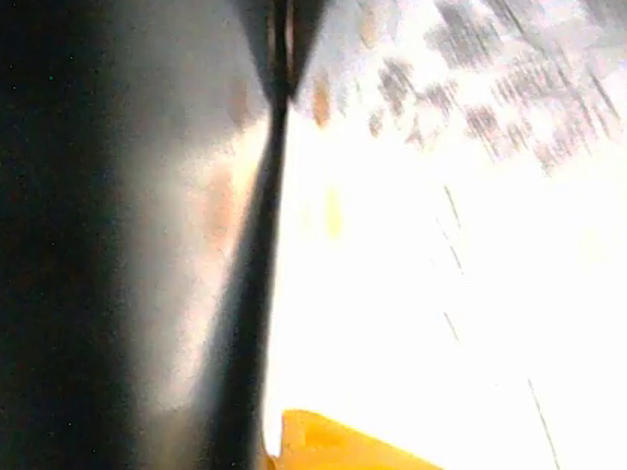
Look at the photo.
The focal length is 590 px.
Which of these is closer to the viewer: the point at (354, 445) or the point at (466, 275)?

Weighing the point at (354, 445) against the point at (466, 275) for camera distance, the nearer is the point at (354, 445).

From where this photo was taken, how far away is the point at (355, 415), in mm?

The camera is separated from the point at (355, 415) by 187 mm.

Quick one: depth of the point at (394, 394), in mm?

The z-distance from the camera to the point at (394, 394) is 153 mm.

For this image, determine the depth of the point at (472, 247). Use mm.

The image puts the point at (472, 247) at a depth of 110 mm.

please estimate depth for the point at (599, 392)
Use mm.

The point at (599, 392) sits 81 mm from the camera.

How far is the point at (614, 433) from me, looking through this camera, in mm?

The range from the camera to the point at (614, 433) is 79 mm.

What's the distance between the point at (394, 394) and the point at (599, 392), in mm?

The estimated distance from the point at (599, 392) to the point at (394, 394) is 76 mm.

